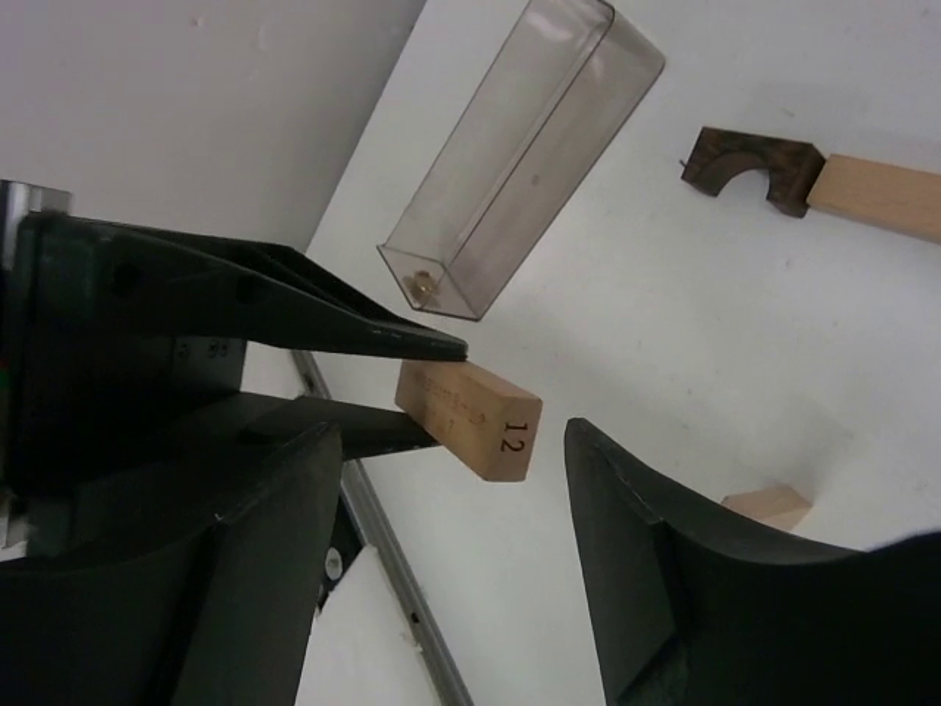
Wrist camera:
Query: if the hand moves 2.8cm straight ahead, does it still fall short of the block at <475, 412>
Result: no
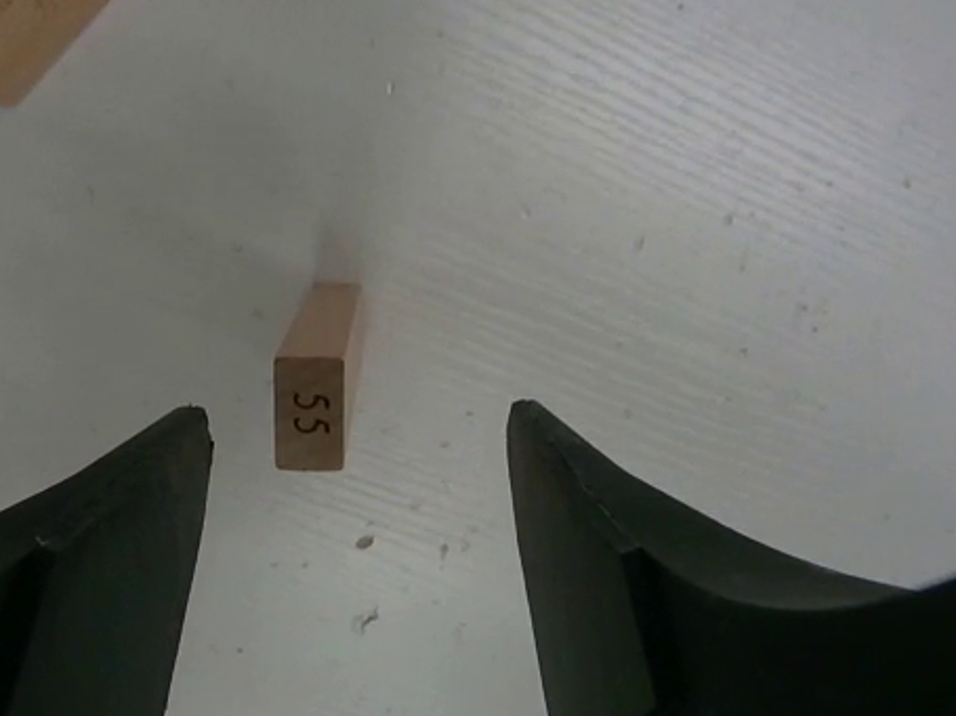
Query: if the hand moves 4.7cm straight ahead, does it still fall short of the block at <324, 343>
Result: no
